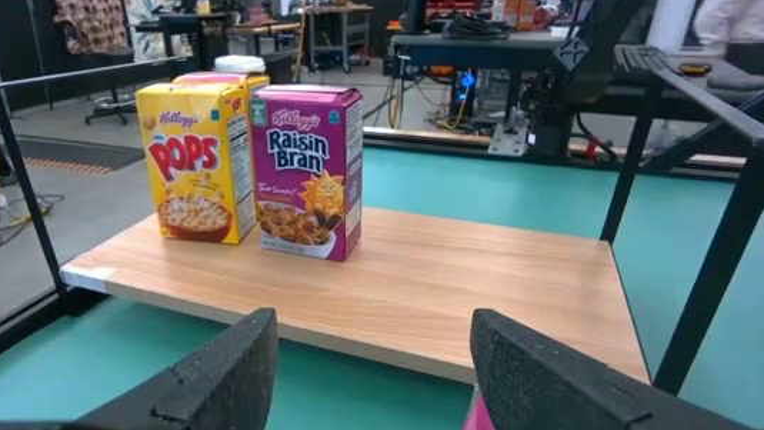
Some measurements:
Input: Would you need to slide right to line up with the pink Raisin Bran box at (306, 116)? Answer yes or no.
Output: no
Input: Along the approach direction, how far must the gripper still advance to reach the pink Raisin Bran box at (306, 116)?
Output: approximately 227 millimeters
